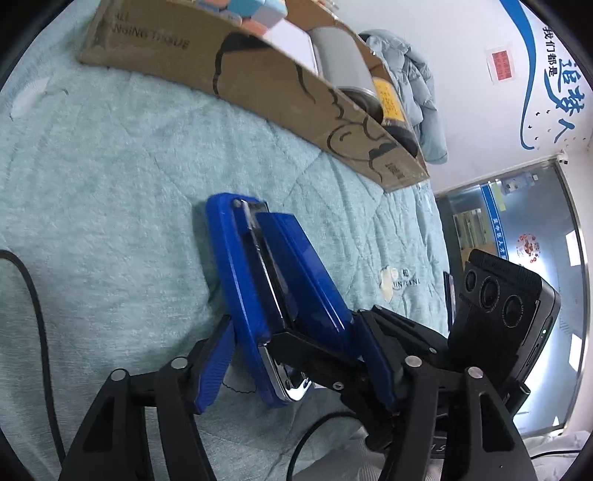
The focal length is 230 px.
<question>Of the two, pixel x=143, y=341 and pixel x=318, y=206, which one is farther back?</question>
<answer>pixel x=318, y=206</answer>
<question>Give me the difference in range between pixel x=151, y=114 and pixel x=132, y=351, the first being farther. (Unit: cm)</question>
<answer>~2.2 centimeters</answer>
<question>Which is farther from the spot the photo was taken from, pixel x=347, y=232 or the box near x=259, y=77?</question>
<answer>pixel x=347, y=232</answer>
